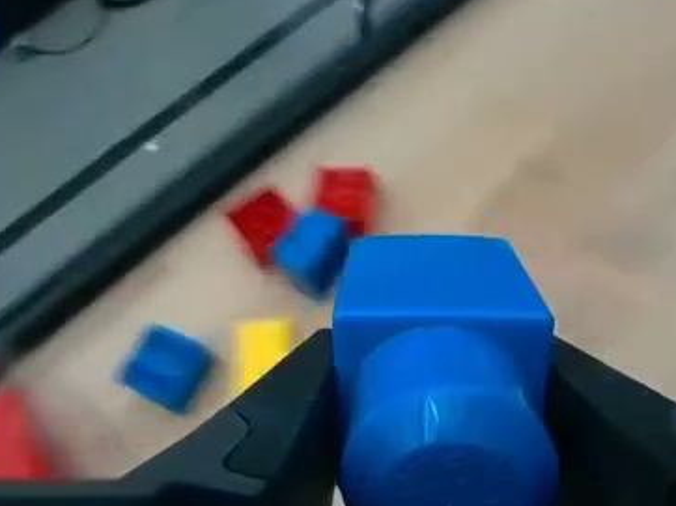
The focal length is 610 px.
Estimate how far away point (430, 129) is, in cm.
34.4
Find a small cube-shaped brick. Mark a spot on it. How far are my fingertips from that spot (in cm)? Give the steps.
Where the fingertips would meet: at (425, 365), depth ~ 11.0 cm
Small cube-shaped brick: at (167, 368), depth ~ 27.5 cm
Ahead = object depth - fingertip depth = 27.5 - 11.0 = 16.5 cm
Right of the fingertips ~ -10.2 cm
Down from the fingertips ~ 3.1 cm
Straight-line distance = sqrt(ahead**2 + right**2 + down**2) = sqrt(16.5**2 + (-10.2)**2 + 3.1**2) = 19.6 cm
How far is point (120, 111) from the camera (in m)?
1.730
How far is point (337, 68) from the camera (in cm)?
36.0
